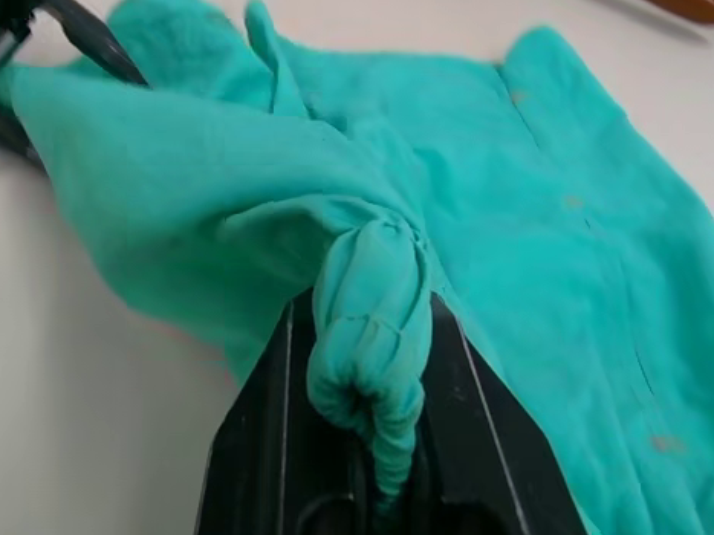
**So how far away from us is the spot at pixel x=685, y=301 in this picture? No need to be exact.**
approximately 0.25 metres

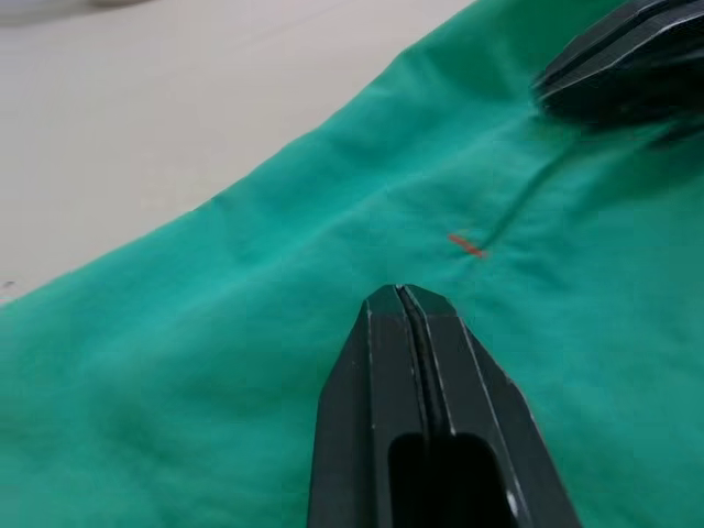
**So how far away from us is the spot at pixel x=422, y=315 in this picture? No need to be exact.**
approximately 0.07 metres

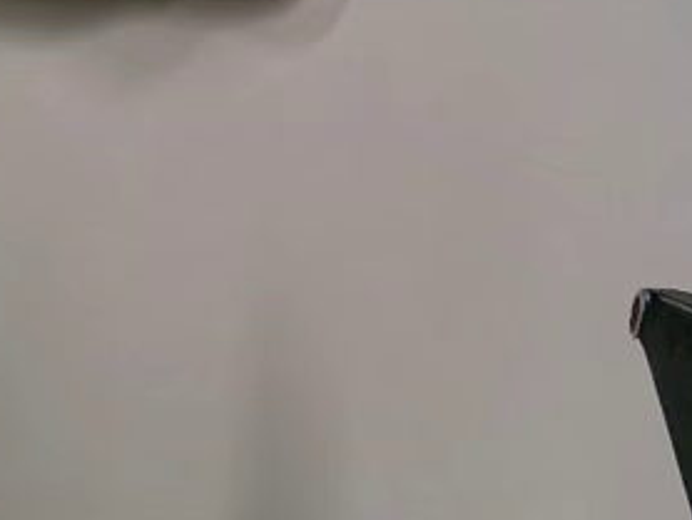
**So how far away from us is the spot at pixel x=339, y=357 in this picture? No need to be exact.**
approximately 0.19 metres

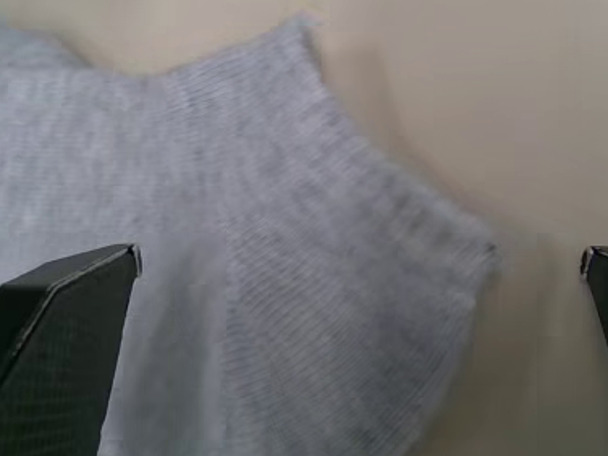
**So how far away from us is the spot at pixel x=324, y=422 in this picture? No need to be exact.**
approximately 0.10 metres

